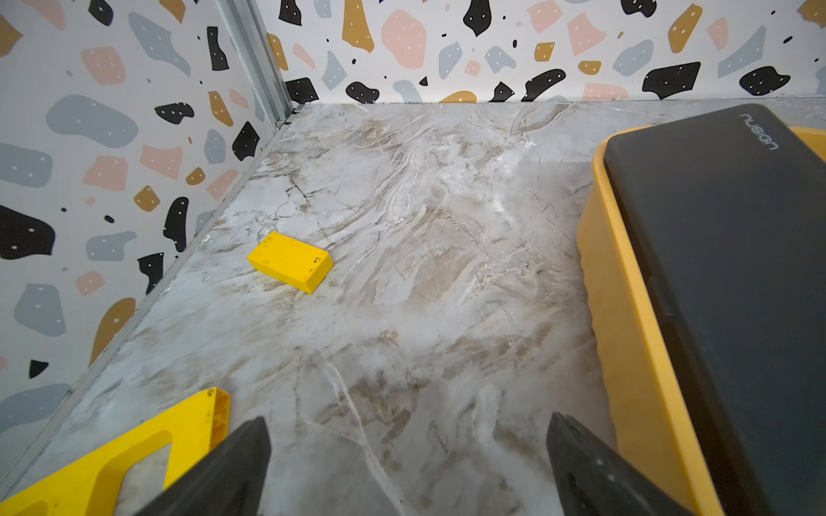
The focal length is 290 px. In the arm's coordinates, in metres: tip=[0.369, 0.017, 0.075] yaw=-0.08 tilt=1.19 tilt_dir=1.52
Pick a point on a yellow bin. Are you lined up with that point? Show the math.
Yellow bin: at (658, 443)
Where the gripper would land if it went straight down: (419, 469)
Error right in the picture ~ 0.086 m
Error up in the picture ~ -0.001 m
Picture right, in the arm's axes = (cos(yaw), sin(yaw)) = (cos(-0.08), sin(-0.08)) = (0.997, -0.080)
Picture up, in the arm's axes = (-sin(yaw), cos(yaw)) = (0.080, 0.997)
Move = error right * picture right + error up * picture up = 0.086 * (0.997, -0.080) + (-0.001) * (0.080, 0.997) = (0.086, -0.008) m
Goal = tip + move = (0.369, 0.017) + (0.086, -0.008) = (0.455, 0.009) m
Length of the move = sqrt(0.086**2 + (-0.008)**2) = 0.086 m
Lined up (within 0.02 m)? 0.086 >= 0.02, so no
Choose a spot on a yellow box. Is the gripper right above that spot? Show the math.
Yellow box: at (299, 264)
Where the gripper would land if it went straight down: (419, 469)
Error right in the picture ~ -0.087 m
Error up in the picture ~ 0.122 m
Picture right, in the arm's axes = (cos(yaw), sin(yaw)) = (cos(-0.08), sin(-0.08)) = (0.997, -0.080)
Picture up, in the arm's axes = (-sin(yaw), cos(yaw)) = (0.080, 0.997)
Move = error right * picture right + error up * picture up = -0.087 * (0.997, -0.080) + 0.122 * (0.080, 0.997) = (-0.077, 0.129) m
Goal = tip + move = (0.369, 0.017) + (-0.077, 0.129) = (0.292, 0.146) m
Length of the move = sqrt((-0.077)**2 + 0.129**2) = 0.150 m
Lined up (within 0.02 m)? 0.150 >= 0.02, so no
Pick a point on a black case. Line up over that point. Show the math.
Black case: at (718, 181)
Where the gripper would land if it went straight down: (419, 469)
Error right in the picture ~ 0.144 m
Error up in the picture ~ 0.091 m
Picture right, in the arm's axes = (cos(yaw), sin(yaw)) = (cos(-0.08), sin(-0.08)) = (0.997, -0.080)
Picture up, in the arm's axes = (-sin(yaw), cos(yaw)) = (0.080, 0.997)
Move = error right * picture right + error up * picture up = 0.144 * (0.997, -0.080) + 0.091 * (0.080, 0.997) = (0.151, 0.079) m
Goal = tip + move = (0.369, 0.017) + (0.151, 0.079) = (0.520, 0.096) m
Length of the move = sqrt(0.151**2 + 0.079**2) = 0.170 m
Already lined up (within 0.02 m)? 0.170 >= 0.02, so no
